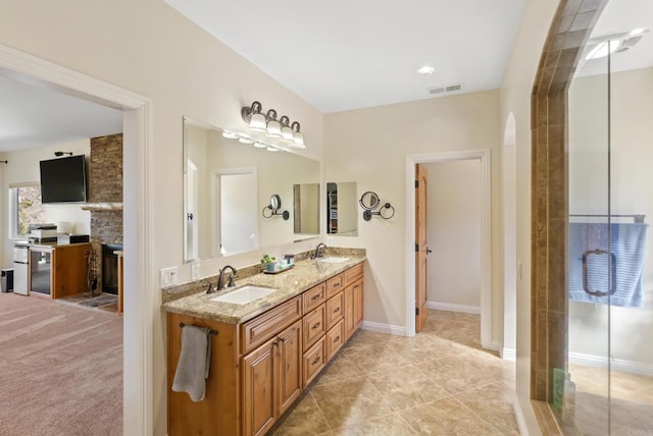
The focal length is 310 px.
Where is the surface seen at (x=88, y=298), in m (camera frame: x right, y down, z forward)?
(-3.85, 1.31, 4.96)

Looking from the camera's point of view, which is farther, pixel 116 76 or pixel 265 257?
pixel 265 257

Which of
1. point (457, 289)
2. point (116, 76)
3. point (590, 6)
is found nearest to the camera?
point (590, 6)

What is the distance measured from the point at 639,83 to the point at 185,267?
2.91 metres

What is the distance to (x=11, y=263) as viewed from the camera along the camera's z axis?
6.39 m

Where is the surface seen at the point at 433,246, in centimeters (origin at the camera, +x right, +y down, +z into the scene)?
(160, 42, 461)

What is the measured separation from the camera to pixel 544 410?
169 centimetres

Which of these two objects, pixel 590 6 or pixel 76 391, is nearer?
pixel 590 6

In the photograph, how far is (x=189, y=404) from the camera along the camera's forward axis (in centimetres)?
178

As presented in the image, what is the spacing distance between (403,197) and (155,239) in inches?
104

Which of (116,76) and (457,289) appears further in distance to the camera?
(457,289)

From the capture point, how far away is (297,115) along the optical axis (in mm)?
3436

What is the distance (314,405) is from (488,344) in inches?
80.2

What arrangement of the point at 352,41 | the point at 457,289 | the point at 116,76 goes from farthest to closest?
the point at 457,289 → the point at 352,41 → the point at 116,76

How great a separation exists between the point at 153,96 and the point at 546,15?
82.8 inches

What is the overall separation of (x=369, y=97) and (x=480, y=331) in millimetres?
3057

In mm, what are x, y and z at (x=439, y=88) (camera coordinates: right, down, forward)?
(1182, -1364, 3217)

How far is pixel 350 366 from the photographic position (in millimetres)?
2881

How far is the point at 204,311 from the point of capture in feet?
5.64

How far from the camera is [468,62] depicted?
2686 mm

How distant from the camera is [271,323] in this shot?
1926 millimetres

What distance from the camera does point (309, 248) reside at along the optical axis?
367cm

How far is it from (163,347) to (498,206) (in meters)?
3.21
